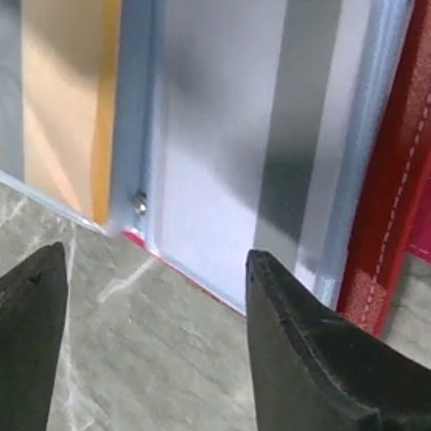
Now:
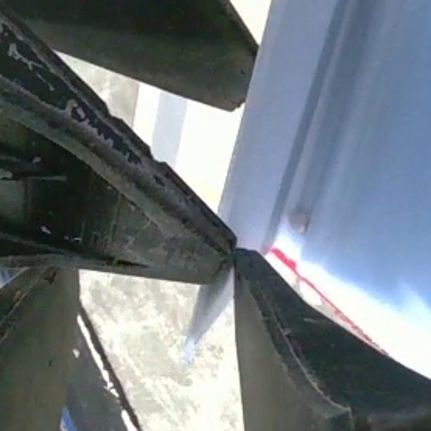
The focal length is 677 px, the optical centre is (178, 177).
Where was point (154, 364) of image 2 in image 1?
hidden
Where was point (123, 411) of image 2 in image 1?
hidden
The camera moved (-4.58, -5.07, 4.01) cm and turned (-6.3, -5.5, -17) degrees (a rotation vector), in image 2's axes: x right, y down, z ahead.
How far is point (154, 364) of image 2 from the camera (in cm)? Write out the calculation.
In image 1: hidden, so can't triangulate
Depth: about 27.3 cm
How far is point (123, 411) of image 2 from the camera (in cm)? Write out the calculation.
In image 1: hidden, so can't triangulate
Depth: about 30.2 cm
